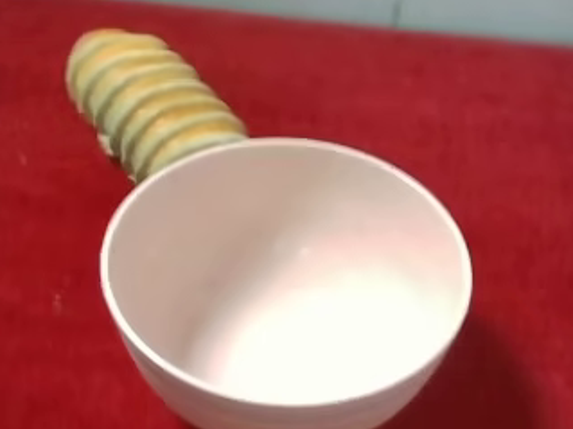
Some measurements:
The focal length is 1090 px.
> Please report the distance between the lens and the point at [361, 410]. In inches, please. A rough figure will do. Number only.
15
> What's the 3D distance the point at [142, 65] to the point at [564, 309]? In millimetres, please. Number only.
244
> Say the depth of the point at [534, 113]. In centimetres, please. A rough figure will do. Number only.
62
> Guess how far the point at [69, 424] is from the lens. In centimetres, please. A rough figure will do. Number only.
45
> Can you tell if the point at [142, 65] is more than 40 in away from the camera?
no
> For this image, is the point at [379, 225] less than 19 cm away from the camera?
no
